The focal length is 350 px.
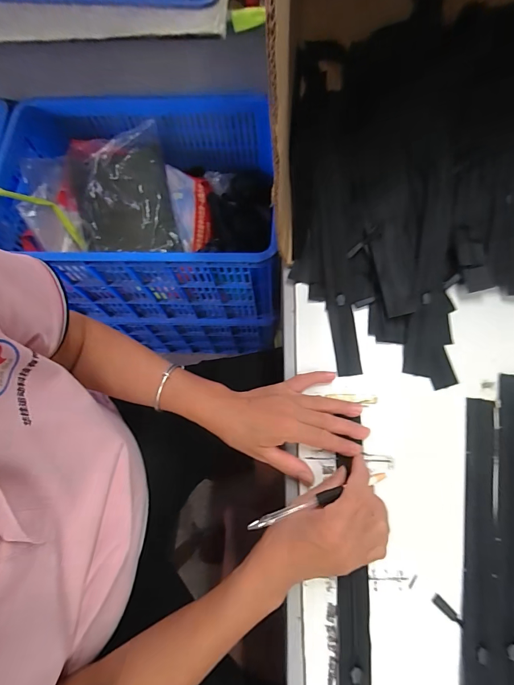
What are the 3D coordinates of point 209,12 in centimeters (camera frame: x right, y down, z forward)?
(-8.3, -58.3, 64.3)

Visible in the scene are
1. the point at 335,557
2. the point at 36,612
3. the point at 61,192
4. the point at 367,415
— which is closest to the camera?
the point at 36,612

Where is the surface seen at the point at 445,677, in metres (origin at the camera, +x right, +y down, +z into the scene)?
(0.174, 0.310, 0.311)

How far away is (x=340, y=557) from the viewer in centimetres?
31.1

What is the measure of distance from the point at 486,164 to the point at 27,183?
0.911 meters

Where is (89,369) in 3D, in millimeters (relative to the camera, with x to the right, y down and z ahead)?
(-195, 32, 416)

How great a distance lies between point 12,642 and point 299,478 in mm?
257

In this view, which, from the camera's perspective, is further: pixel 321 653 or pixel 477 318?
pixel 477 318

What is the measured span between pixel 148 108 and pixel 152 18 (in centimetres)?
17.5

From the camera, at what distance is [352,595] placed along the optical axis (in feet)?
1.122

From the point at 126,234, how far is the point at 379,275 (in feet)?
2.020

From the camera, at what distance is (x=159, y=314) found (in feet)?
3.048

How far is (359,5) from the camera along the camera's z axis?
0.580m

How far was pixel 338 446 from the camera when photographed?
14.76 inches

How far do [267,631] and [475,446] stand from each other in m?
0.460

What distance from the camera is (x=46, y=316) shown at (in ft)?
1.100

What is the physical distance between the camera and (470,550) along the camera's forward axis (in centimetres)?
35.1

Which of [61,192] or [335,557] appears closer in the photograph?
[335,557]

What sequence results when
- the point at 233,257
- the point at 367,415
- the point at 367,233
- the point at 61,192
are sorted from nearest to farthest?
the point at 367,415
the point at 367,233
the point at 233,257
the point at 61,192

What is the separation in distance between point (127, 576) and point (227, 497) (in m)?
0.710

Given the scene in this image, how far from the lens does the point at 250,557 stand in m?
0.333

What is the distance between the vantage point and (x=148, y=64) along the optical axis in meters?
0.691

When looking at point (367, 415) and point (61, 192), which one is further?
point (61, 192)
